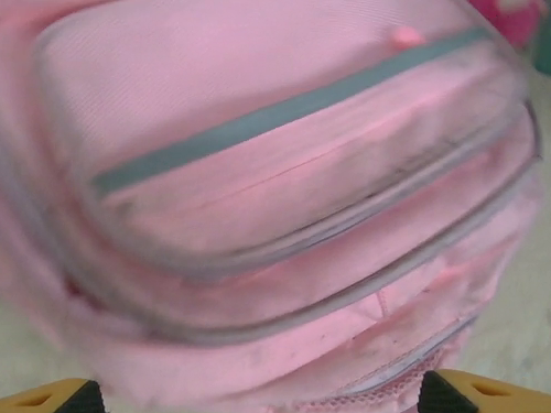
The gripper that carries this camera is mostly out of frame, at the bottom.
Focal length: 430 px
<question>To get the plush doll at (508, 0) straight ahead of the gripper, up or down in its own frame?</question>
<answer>Move the gripper up.</answer>
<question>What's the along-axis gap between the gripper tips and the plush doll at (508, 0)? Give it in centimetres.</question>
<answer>It's 32.4 centimetres.</answer>
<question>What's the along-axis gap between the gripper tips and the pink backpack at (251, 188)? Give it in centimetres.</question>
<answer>It's 9.9 centimetres.</answer>
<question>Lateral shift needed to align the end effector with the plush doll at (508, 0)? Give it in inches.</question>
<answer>About 7.7 inches to the right, I think.</answer>
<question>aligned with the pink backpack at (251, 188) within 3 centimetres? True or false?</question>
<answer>True</answer>
